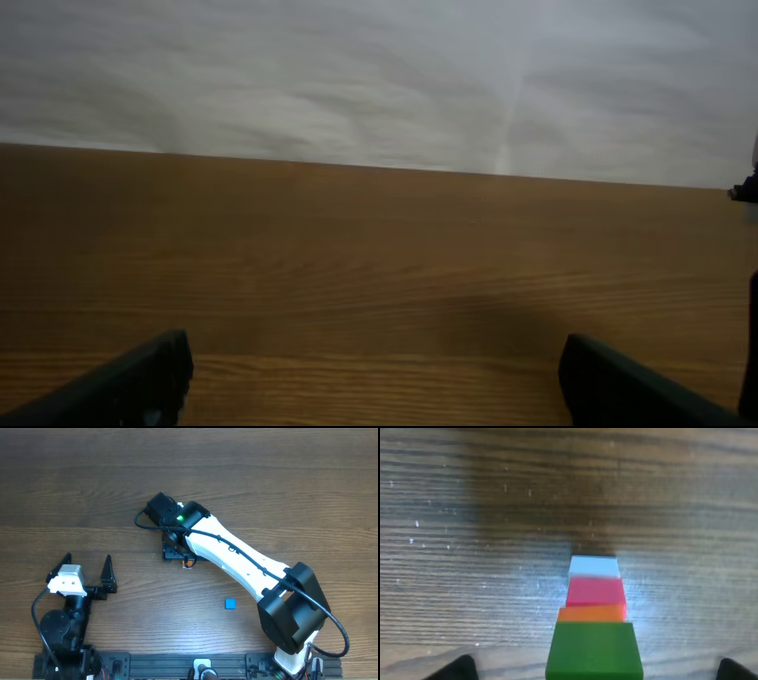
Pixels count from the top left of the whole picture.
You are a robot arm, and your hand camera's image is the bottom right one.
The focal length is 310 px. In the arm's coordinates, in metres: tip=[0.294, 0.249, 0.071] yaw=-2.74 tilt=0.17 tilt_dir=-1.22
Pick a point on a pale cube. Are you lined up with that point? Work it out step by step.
Pale cube: at (595, 567)
Spot straight below the gripper: (595, 673)
Gap right in the picture ≈ 0.000 m
Gap up in the picture ≈ 0.013 m
Picture right, in the arm's axes = (cos(yaw), sin(yaw)) = (cos(-2.74), sin(-2.74)) = (-0.920, -0.391)
Picture up, in the arm's axes = (-sin(yaw), cos(yaw)) = (0.391, -0.920)
Move = gap right × picture right + gap up × picture up = 0.000 × (-0.920, -0.391) + 0.013 × (0.391, -0.920) = (0.005, -0.012) m
New position = tip + move = (0.294, 0.249) + (0.005, -0.012) = (0.299, 0.237) m
Distance to move = √(0.005² + (-0.012)²) = 0.013 m
Lined up (within 0.02 m)? 0.013 < 0.02, so yes
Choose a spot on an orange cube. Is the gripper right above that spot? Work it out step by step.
Orange cube: at (596, 613)
Spot straight below the gripper: (595, 673)
Gap right in the picture ≈ 0.000 m
Gap up in the picture ≈ 0.009 m
Picture right, in the arm's axes = (cos(yaw), sin(yaw)) = (cos(-2.74), sin(-2.74)) = (-0.920, -0.391)
Picture up, in the arm's axes = (-sin(yaw), cos(yaw)) = (0.391, -0.920)
Move = gap right × picture right + gap up × picture up = 0.000 × (-0.920, -0.391) + 0.009 × (0.391, -0.920) = (0.004, -0.008) m
New position = tip + move = (0.294, 0.249) + (0.004, -0.008) = (0.298, 0.241) m
Distance to move = √(0.004² + (-0.008)²) = 0.009 m
Lined up (within 0.02 m)? 0.009 < 0.02, so yes
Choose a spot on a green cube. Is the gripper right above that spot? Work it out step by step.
Green cube: at (595, 679)
Spot straight below the gripper: (595, 673)
Gap right in the picture ≈ 0.000 m
Gap up in the picture ≈ 0.008 m
Picture right, in the arm's axes = (cos(yaw), sin(yaw)) = (cos(-2.74), sin(-2.74)) = (-0.920, -0.391)
Picture up, in the arm's axes = (-sin(yaw), cos(yaw)) = (0.391, -0.920)
Move = gap right × picture right + gap up × picture up = 0.000 × (-0.920, -0.391) + 0.008 × (0.391, -0.920) = (0.003, -0.007) m
New position = tip + move = (0.294, 0.249) + (0.003, -0.007) = (0.297, 0.242) m
Distance to move = √(0.003² + (-0.007)²) = 0.008 m
Lined up (within 0.02 m)? 0.008 < 0.02, so yes
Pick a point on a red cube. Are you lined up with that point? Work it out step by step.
Red cube: at (596, 590)
Spot straight below the gripper: (595, 673)
Gap right in the picture ≈ 0.000 m
Gap up in the picture ≈ 0.011 m
Picture right, in the arm's axes = (cos(yaw), sin(yaw)) = (cos(-2.74), sin(-2.74)) = (-0.920, -0.391)
Picture up, in the arm's axes = (-sin(yaw), cos(yaw)) = (0.391, -0.920)
Move = gap right × picture right + gap up × picture up = 0.000 × (-0.920, -0.391) + 0.011 × (0.391, -0.920) = (0.004, -0.010) m
New position = tip + move = (0.294, 0.249) + (0.004, -0.010) = (0.298, 0.239) m
Distance to move = √(0.004² + (-0.010)²) = 0.011 m
Lined up (within 0.02 m)? 0.011 < 0.02, so yes
